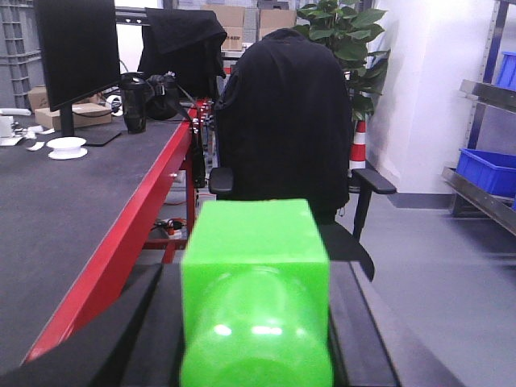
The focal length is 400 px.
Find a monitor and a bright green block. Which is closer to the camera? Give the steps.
Monitor: pixel (76, 56), depth ≈ 132.8 cm
Bright green block: pixel (257, 314), depth ≈ 7.4 cm
Depths: 7.4 < 132.8
Answer: bright green block
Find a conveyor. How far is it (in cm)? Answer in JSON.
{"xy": [56, 201], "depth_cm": 93.5}
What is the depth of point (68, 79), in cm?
128.6
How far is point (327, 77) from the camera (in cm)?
155.6
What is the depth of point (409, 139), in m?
2.696
